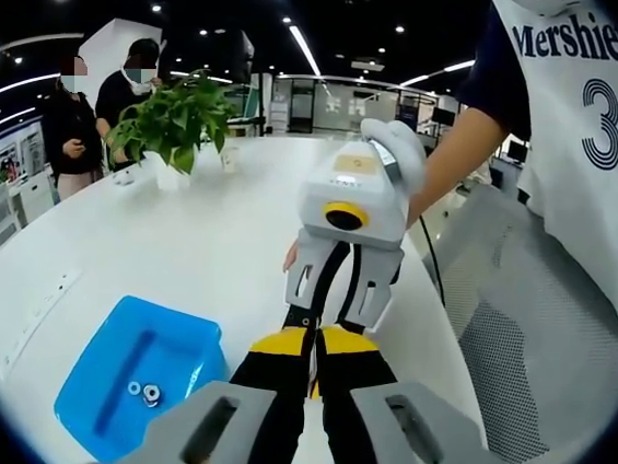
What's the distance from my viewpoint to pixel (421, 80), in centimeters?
It's about 431.2 centimeters away.
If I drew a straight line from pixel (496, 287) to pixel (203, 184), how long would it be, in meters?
Best guess: 0.740 meters.
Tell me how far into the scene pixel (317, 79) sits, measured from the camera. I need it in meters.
It's roughly 4.828 meters from the lens.
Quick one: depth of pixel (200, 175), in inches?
The depth is 28.4 inches.
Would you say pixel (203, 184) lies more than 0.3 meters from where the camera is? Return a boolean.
true
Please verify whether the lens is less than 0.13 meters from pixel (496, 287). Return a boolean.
false
